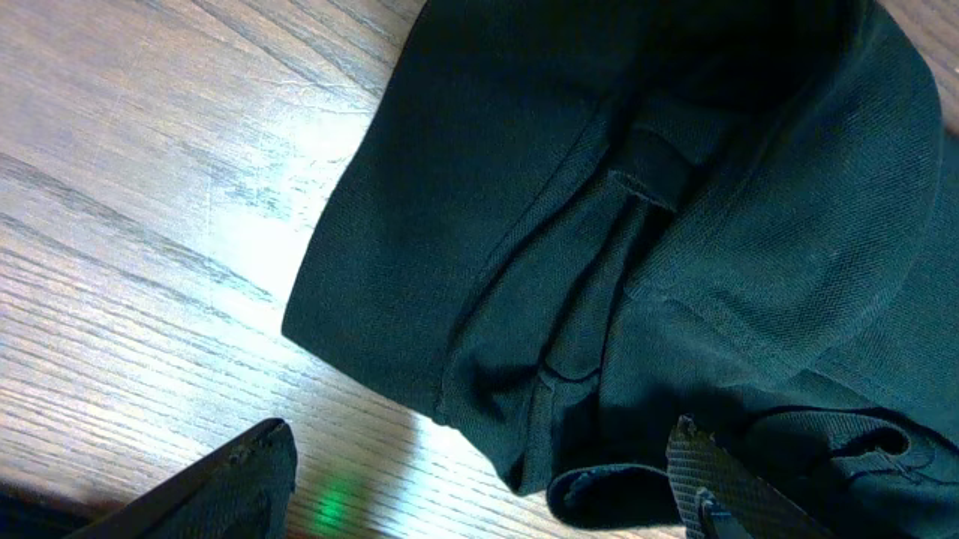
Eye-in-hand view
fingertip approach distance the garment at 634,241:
6.7 cm
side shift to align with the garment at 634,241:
right 4.7 cm
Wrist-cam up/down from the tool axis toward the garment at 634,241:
up
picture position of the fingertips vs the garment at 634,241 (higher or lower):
lower
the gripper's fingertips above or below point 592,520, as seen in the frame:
above
